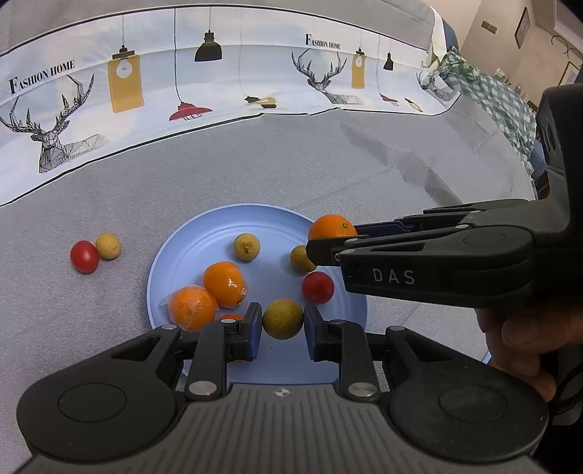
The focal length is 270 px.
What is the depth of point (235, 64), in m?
0.461
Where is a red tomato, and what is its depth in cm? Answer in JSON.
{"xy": [316, 285], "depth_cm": 24.3}
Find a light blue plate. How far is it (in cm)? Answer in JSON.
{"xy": [203, 242], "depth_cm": 26.1}
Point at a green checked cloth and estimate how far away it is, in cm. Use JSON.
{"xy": [460, 76], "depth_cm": 78.9}
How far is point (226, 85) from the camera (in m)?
0.476
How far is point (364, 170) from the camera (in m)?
0.422
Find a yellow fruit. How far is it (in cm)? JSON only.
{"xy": [284, 315], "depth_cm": 14.1}
